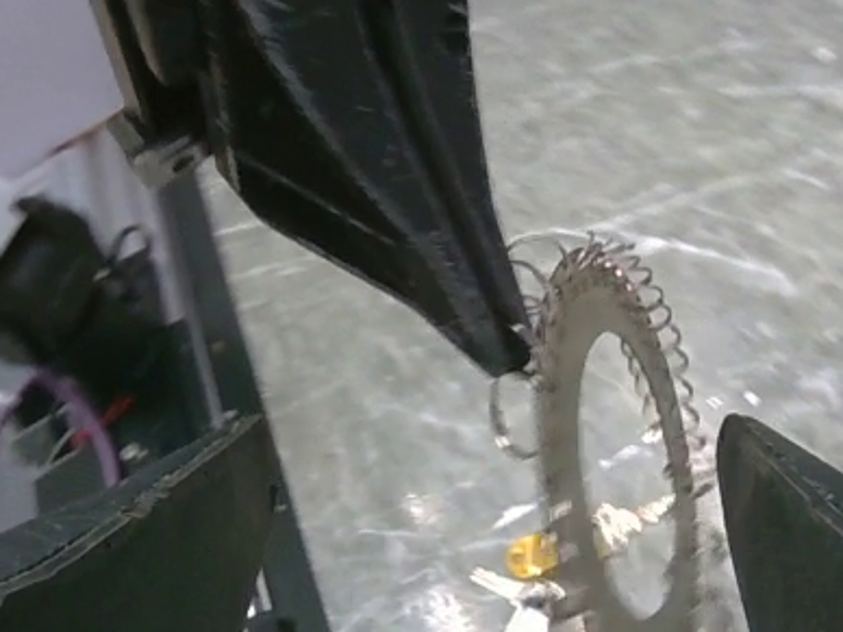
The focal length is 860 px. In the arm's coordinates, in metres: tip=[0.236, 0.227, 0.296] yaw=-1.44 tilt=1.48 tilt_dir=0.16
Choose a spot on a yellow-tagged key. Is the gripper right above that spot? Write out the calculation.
Yellow-tagged key: pixel (529, 559)
Going straight down, the gripper lands at: (601, 582)
Gap right in the image ≈ -0.080 m
Gap up in the image ≈ 0.080 m
Image right, in the arm's axes = (cos(yaw), sin(yaw)) = (cos(-1.44), sin(-1.44)) = (0.130, -0.991)
Image up, in the arm's axes = (-sin(yaw), cos(yaw)) = (0.991, 0.130)
Move = gap right × image right + gap up × image up = -0.080 × (0.130, -0.991) + 0.080 × (0.991, 0.130) = (0.069, 0.090) m
Goal = tip + move = (0.236, 0.227) + (0.069, 0.090) = (0.305, 0.317) m
Distance to move = √(0.069² + 0.090²) = 0.113 m
Lined up (within 0.02 m)? 0.113 ≥ 0.02, so no
